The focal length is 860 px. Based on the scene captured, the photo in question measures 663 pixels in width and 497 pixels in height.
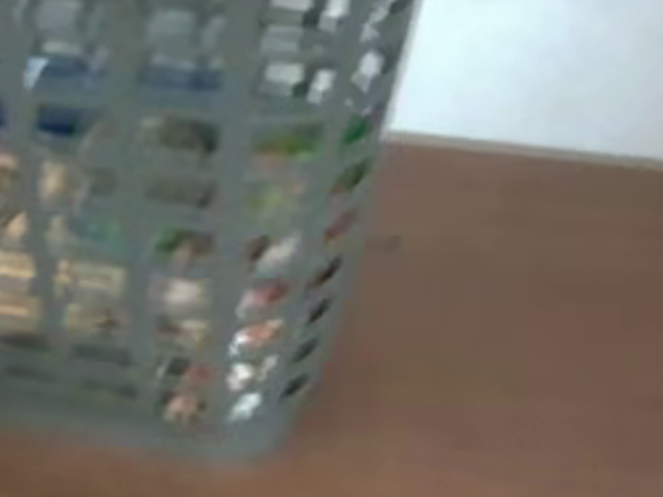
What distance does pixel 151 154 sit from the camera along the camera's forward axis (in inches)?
11.00

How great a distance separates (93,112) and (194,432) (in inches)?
6.78

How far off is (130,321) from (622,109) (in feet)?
1.518

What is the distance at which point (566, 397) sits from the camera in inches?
18.50

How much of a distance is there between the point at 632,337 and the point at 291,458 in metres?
0.223

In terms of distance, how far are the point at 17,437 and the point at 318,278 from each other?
0.584 ft

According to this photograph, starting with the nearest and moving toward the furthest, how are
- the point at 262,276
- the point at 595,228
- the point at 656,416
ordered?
the point at 262,276 < the point at 656,416 < the point at 595,228

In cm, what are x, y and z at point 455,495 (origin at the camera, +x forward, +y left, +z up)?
(40.9, -5.6, -11.5)

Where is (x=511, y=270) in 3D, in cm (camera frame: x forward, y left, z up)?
(55.4, -11.0, -1.4)

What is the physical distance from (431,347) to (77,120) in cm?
26.8

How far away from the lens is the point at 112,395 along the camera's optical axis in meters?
0.374

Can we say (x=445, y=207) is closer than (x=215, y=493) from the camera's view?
No

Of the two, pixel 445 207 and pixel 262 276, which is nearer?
pixel 262 276

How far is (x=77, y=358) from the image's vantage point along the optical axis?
1.180ft

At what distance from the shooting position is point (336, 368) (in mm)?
468

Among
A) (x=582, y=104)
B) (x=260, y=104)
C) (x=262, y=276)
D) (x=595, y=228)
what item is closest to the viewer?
(x=260, y=104)

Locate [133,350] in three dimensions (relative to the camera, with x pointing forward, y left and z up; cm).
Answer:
(34.9, 8.2, -4.2)

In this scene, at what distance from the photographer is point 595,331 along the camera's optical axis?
1.690 feet

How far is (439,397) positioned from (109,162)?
24.3 centimetres

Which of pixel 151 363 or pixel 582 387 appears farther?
pixel 582 387

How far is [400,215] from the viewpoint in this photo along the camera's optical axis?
59.1cm

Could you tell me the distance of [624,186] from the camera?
653 millimetres

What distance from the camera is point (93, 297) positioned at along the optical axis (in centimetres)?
33.1
